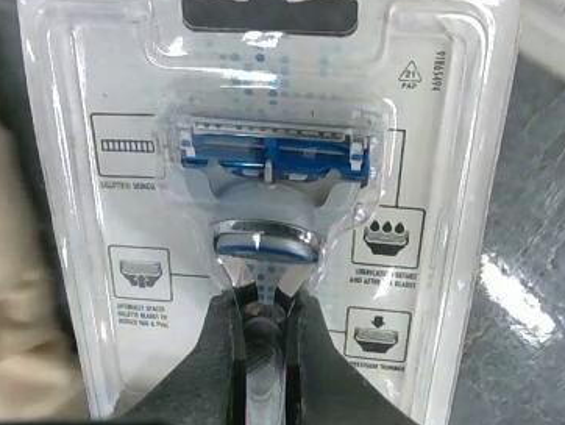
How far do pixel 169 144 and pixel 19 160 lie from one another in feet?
0.365

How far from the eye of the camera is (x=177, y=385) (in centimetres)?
8.9

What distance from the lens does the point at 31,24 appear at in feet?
0.395

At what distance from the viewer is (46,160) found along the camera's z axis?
13.5 centimetres

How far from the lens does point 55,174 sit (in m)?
0.136

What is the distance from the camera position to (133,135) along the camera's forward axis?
0.128 meters

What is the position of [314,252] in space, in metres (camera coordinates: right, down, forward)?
(0.007, 0.008, 0.129)

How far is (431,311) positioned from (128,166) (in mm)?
75

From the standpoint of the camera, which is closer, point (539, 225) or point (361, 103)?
point (361, 103)

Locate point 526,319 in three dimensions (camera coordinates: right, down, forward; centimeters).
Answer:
(7.9, 3.5, 19.6)

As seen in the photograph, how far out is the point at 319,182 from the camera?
0.414 feet

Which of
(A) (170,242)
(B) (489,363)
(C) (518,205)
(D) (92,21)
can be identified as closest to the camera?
(D) (92,21)

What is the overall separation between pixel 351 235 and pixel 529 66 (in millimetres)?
79

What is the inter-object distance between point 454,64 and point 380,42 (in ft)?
0.047

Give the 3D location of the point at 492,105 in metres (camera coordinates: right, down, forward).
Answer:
(0.040, -0.020, 0.117)

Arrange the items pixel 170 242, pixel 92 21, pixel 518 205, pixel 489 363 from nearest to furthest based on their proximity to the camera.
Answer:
1. pixel 92 21
2. pixel 170 242
3. pixel 518 205
4. pixel 489 363

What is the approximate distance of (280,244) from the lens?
4.99 inches

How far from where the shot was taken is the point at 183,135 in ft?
0.415

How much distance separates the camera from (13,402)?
23.0cm

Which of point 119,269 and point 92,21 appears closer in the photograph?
point 92,21

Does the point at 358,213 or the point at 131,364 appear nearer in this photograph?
the point at 358,213

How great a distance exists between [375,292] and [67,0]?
8.8cm

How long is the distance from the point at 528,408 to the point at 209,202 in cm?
14.4
